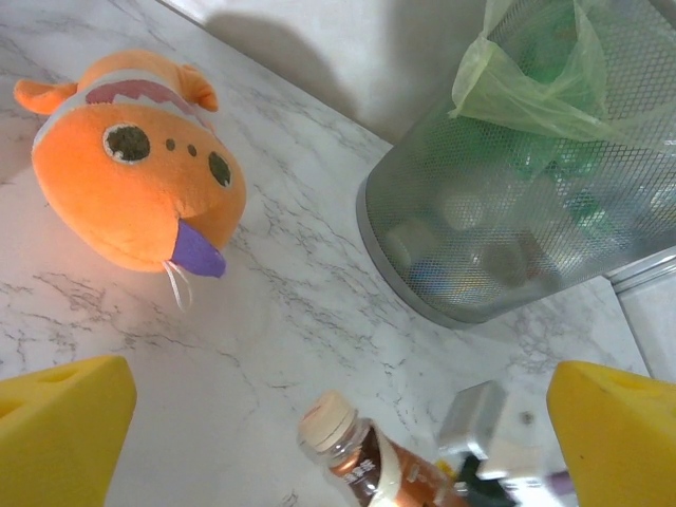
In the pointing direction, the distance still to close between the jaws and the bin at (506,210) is 21.6 centimeters.
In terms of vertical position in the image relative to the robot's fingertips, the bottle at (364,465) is further down.
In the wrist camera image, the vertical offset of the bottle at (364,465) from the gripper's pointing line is 14.8 centimeters down.
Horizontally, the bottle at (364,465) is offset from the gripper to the right.
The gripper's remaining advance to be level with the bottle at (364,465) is 7.6 centimeters.
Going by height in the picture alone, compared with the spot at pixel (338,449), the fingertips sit higher.
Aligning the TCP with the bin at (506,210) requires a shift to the right.
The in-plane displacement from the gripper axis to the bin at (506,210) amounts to 12.2 centimeters right and 5.2 centimeters down.
